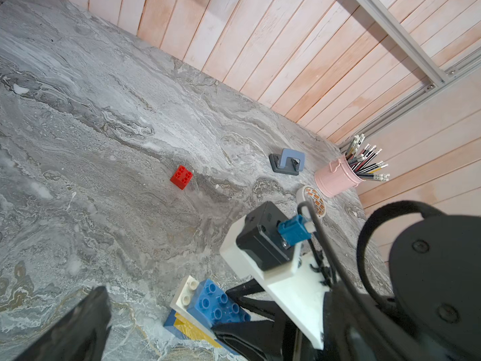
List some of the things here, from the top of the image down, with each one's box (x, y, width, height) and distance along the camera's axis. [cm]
1. pink pencil cup: [315, 157, 48, 40]; 66.0 cm
2. red toy brick: [170, 165, 23, 25]; 43.5 cm

